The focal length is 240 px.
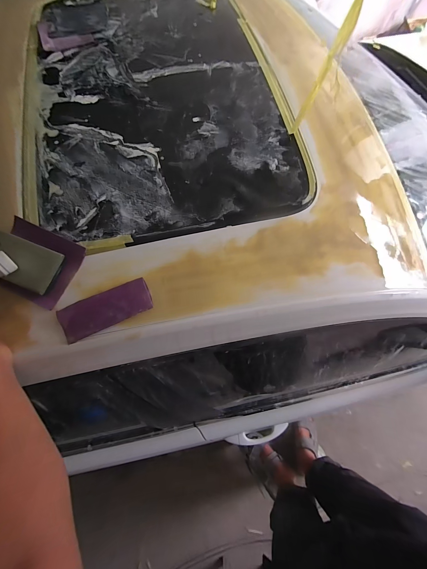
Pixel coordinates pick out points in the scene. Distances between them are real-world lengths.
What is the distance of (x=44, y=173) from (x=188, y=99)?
324 mm

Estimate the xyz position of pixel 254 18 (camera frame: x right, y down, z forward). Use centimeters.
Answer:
(11.1, -71.6, 63.8)

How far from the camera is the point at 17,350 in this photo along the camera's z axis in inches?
14.16

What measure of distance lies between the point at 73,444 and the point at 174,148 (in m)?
0.79

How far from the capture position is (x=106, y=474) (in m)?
1.50

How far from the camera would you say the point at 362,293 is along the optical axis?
1.347 ft

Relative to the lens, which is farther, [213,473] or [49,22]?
[213,473]

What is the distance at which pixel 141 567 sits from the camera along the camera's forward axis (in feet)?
4.58

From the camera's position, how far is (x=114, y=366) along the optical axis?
387mm

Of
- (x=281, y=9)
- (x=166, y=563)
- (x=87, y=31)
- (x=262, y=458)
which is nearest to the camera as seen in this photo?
(x=87, y=31)

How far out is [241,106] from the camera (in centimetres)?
50.0

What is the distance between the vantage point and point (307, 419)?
3.602ft

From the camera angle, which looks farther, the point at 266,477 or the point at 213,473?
the point at 213,473

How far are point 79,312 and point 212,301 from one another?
0.20 metres

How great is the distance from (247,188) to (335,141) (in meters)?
0.24

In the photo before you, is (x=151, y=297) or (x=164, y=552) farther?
(x=164, y=552)

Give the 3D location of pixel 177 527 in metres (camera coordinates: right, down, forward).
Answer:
(-0.227, 1.524, 1.485)

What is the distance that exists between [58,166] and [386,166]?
677 millimetres

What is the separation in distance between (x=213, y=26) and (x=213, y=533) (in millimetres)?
2336

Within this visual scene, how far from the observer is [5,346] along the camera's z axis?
0.35 meters

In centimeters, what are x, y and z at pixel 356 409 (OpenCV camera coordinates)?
(95.4, 83.0, 158.0)

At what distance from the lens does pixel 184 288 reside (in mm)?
371

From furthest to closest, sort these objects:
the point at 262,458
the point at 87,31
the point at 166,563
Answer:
the point at 166,563 → the point at 262,458 → the point at 87,31
